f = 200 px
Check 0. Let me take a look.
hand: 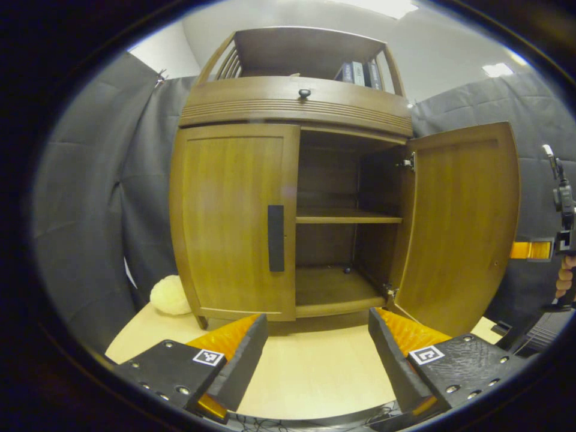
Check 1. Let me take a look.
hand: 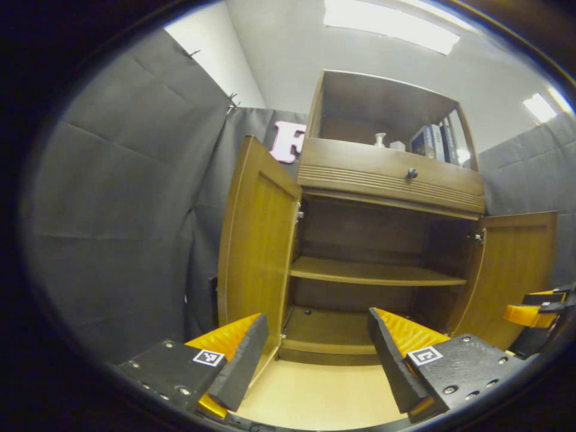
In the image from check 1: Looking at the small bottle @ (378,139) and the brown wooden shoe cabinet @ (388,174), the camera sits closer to the brown wooden shoe cabinet.
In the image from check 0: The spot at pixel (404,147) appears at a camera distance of 16.6in.
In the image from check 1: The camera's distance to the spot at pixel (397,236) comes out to 29.6in.
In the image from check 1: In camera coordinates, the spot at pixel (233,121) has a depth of 44.9in.
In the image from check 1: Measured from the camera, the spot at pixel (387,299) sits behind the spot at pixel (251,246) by 18.7in.
